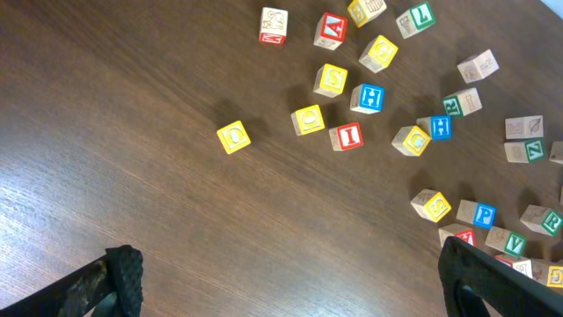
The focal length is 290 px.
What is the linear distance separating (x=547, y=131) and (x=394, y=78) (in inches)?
10.65

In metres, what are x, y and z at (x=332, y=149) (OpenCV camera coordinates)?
(0.067, -0.013, 0.383)

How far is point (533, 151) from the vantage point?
40.1 centimetres

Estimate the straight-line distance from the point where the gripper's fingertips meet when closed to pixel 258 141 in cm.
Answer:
27.9

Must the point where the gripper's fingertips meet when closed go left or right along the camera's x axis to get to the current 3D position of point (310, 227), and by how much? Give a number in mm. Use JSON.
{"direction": "right", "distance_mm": 38}

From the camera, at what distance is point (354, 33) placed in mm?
384

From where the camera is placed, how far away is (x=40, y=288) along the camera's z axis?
1.082 ft

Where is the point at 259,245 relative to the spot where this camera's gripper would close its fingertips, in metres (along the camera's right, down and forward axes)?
(-0.029, 0.078, 0.276)

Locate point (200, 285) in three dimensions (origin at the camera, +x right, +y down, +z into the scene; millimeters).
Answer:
(-104, 160, 360)

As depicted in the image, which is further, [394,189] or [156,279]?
[394,189]

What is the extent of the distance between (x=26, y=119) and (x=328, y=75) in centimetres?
35.3

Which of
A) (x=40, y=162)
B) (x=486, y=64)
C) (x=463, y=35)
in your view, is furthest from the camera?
(x=463, y=35)

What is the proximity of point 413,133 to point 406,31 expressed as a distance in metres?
0.141

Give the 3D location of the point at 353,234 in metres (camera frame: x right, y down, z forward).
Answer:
(0.098, 0.104, 0.392)

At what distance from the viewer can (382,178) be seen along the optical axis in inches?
15.61

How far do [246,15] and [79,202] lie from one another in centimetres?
30.5

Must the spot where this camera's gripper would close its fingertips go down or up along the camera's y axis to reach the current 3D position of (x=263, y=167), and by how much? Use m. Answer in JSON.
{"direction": "up", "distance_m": 0.023}

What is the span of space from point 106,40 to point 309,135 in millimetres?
270

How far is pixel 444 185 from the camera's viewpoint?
1.356 ft

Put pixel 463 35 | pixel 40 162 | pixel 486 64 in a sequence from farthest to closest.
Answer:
pixel 463 35
pixel 486 64
pixel 40 162

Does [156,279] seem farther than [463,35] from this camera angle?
No

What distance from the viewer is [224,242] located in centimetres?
36.3

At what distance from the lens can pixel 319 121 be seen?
348mm

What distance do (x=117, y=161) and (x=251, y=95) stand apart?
180 mm

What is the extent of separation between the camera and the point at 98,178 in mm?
336

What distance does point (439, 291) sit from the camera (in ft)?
1.366

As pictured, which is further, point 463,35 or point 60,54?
point 463,35
